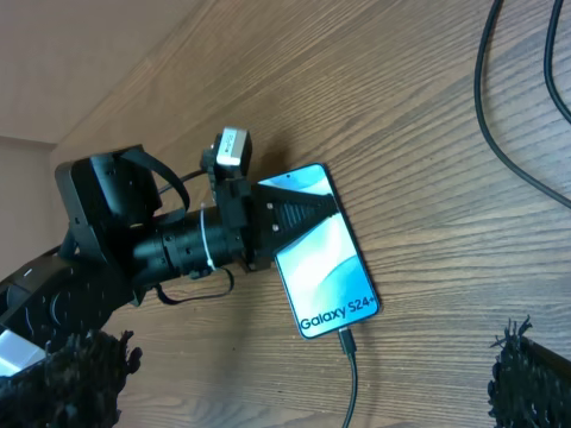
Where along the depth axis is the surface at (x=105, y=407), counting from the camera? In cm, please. 9.0 centimetres
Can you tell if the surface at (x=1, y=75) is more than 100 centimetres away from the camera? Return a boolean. false
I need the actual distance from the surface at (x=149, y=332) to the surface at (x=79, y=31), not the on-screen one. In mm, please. 473 millimetres
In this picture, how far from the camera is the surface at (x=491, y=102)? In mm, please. 287 millimetres
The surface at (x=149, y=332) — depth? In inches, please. 25.6 inches
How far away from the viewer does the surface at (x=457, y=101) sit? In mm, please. 305 millimetres
